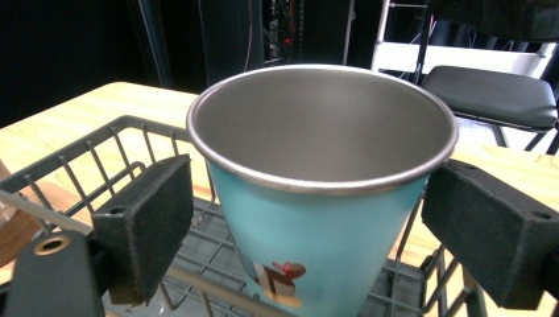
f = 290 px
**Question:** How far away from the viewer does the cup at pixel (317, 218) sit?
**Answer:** 74 millimeters

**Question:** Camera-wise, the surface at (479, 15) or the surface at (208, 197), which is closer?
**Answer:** the surface at (208, 197)

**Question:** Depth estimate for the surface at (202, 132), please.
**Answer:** 84 millimeters

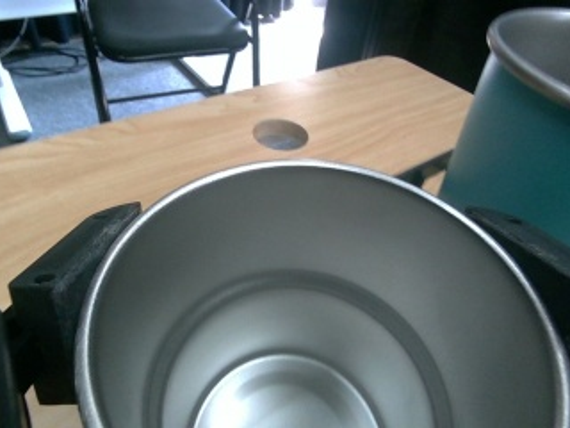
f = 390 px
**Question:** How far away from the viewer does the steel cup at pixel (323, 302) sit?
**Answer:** 93 millimeters

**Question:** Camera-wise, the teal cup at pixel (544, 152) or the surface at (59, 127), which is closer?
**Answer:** the teal cup at pixel (544, 152)

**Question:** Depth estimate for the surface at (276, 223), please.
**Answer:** 85 millimeters

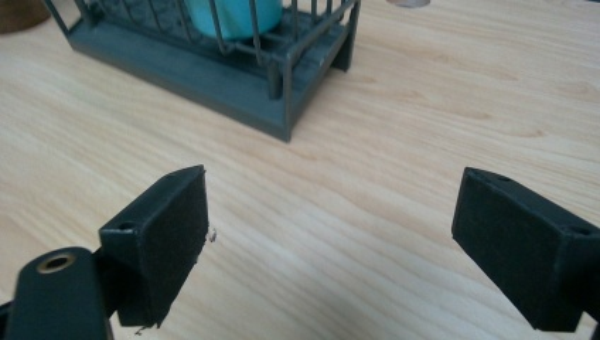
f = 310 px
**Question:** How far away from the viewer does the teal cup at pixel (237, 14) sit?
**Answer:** 176 millimeters

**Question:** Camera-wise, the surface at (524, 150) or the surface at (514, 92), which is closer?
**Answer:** the surface at (524, 150)

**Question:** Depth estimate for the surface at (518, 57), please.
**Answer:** 260 millimeters

